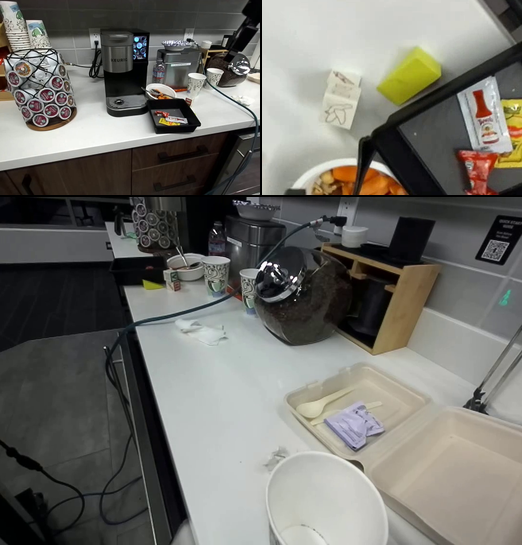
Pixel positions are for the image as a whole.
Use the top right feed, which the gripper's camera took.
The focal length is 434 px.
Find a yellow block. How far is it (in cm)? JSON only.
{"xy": [410, 75], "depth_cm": 40.7}
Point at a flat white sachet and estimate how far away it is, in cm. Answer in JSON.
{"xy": [485, 115], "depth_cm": 41.2}
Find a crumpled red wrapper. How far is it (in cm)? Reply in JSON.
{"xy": [479, 174], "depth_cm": 43.9}
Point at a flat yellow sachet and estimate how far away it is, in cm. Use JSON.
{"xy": [521, 138], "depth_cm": 41.9}
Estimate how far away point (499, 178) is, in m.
0.46
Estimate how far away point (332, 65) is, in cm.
43.2
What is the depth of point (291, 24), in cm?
41.6
